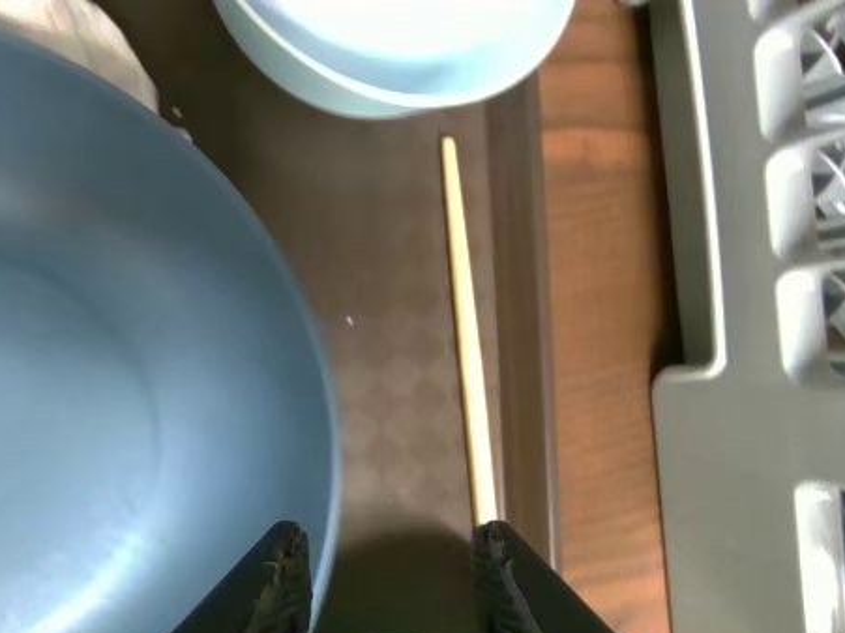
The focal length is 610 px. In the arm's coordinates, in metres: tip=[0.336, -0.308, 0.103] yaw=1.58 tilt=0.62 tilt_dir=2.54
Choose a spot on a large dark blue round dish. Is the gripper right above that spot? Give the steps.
Large dark blue round dish: at (57, 409)
Where the gripper would land: (268, 464)
Gap right in the picture ≈ -0.057 m
Gap up in the picture ≈ 0.016 m
Picture right, in the arm's axes = (cos(yaw), sin(yaw)) = (cos(1.58), sin(1.58)) = (-0.009, 1.000)
Picture up, in the arm's axes = (-sin(yaw), cos(yaw)) = (-1.000, -0.009)
Move = gap right × picture right + gap up × picture up = -0.057 × (-0.009, 1.000) + 0.016 × (-1.000, -0.009) = (-0.015, -0.057) m
Target = tip + move = (0.336, -0.308) + (-0.015, -0.057) = (0.321, -0.365) m
Distance to move = √((-0.015)² + (-0.057)²) = 0.059 m
Lined up (within 0.02 m)? 0.059 ≥ 0.02, so no
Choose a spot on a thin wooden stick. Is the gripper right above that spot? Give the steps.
Thin wooden stick: at (482, 480)
Where the gripper would land: (268, 464)
Gap right in the picture ≈ 0.082 m
Gap up in the picture ≈ -0.013 m
Picture right, in the arm's axes = (cos(yaw), sin(yaw)) = (cos(1.58), sin(1.58)) = (-0.009, 1.000)
Picture up, in the arm's axes = (-sin(yaw), cos(yaw)) = (-1.000, -0.009)
Move = gap right × picture right + gap up × picture up = 0.082 × (-0.009, 1.000) + (-0.013) × (-1.000, -0.009) = (0.012, 0.082) m
Target = tip + move = (0.336, -0.308) + (0.012, 0.082) = (0.348, -0.226) m
Distance to move = √(0.012² + 0.082²) = 0.083 m
Lined up (within 0.02 m)? 0.083 ≥ 0.02, so no
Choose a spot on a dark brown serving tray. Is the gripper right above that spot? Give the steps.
Dark brown serving tray: at (336, 178)
Where the gripper would land: (268, 464)
Gap right in the picture ≈ 0.024 m
Gap up in the picture ≈ 0.091 m
Picture right, in the arm's axes = (cos(yaw), sin(yaw)) = (cos(1.58), sin(1.58)) = (-0.009, 1.000)
Picture up, in the arm's axes = (-sin(yaw), cos(yaw)) = (-1.000, -0.009)
Move = gap right × picture right + gap up × picture up = 0.024 × (-0.009, 1.000) + 0.091 × (-1.000, -0.009) = (-0.091, 0.023) m
Target = tip + move = (0.336, -0.308) + (-0.091, 0.023) = (0.245, -0.285) m
Distance to move = √((-0.091)² + 0.023²) = 0.094 m
Lined up (within 0.02 m)? 0.094 ≥ 0.02, so no
